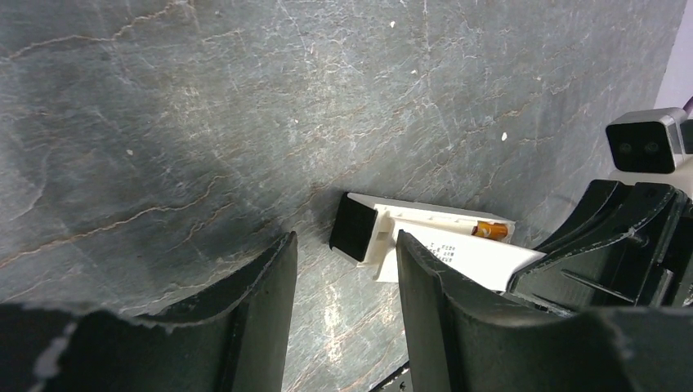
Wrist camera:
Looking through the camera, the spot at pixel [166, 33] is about 4.0 in away.
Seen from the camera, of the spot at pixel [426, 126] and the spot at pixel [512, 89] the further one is the spot at pixel [512, 89].
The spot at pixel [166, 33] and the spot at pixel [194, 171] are 1.7 in apart.
